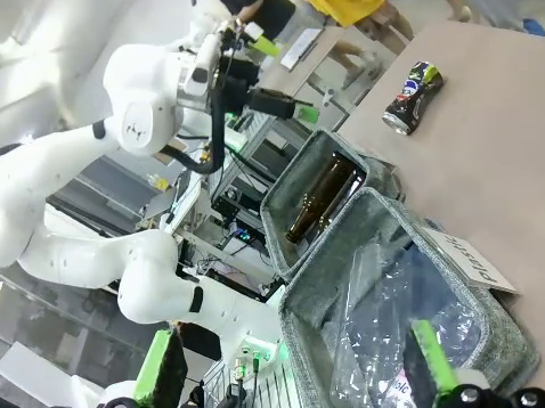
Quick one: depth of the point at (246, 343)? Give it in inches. About 35.7 inches.
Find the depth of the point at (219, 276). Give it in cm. About 253.9 centimeters.
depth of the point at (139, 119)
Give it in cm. About 62.3 centimeters.
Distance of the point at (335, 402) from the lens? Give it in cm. About 43.9 centimeters.
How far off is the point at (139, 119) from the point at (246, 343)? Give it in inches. About 21.8 inches.
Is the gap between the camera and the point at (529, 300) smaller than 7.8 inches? No.
